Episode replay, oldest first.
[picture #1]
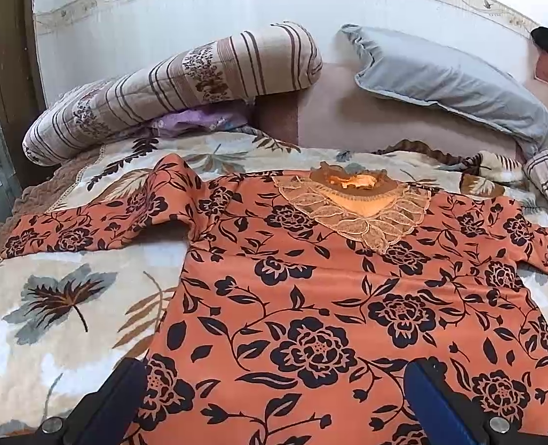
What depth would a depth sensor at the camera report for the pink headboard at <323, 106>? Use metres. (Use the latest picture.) 0.67
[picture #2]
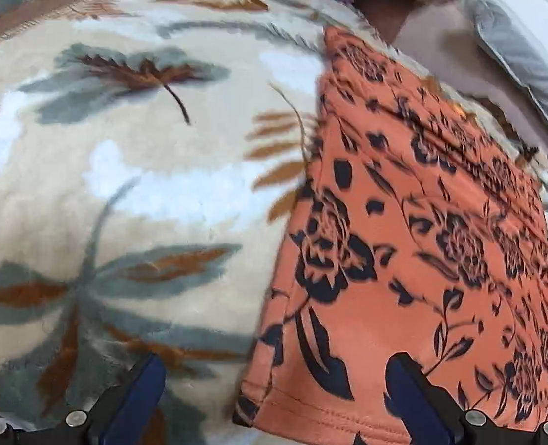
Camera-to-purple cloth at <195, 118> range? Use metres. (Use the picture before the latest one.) 0.62
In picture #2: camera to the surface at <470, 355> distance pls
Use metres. 0.16
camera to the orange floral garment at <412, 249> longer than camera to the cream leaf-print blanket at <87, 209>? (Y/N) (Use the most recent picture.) Y
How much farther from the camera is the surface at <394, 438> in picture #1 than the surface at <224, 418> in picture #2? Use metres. 0.07
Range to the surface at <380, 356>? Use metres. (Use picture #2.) 0.14
